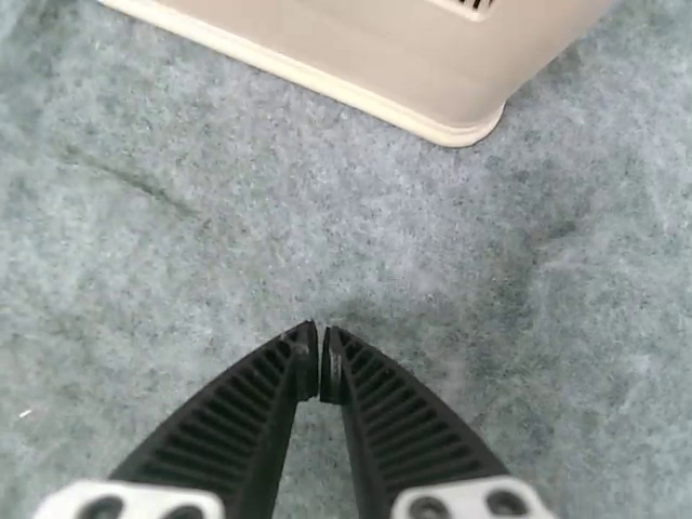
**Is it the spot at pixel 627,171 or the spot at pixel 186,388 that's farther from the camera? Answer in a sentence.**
The farther one is the spot at pixel 627,171.

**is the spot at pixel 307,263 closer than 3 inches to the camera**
no

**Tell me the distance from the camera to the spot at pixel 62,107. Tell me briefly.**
Looks like 5.7 inches.

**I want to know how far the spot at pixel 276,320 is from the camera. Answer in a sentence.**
It's roughly 5.7 inches from the lens.

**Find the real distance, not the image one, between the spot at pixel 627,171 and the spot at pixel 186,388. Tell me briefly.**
Straight line: 6.4 inches.

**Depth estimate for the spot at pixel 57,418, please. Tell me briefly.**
Depth: 5.2 inches.

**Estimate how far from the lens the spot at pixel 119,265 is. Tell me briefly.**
Approximately 5.5 inches.

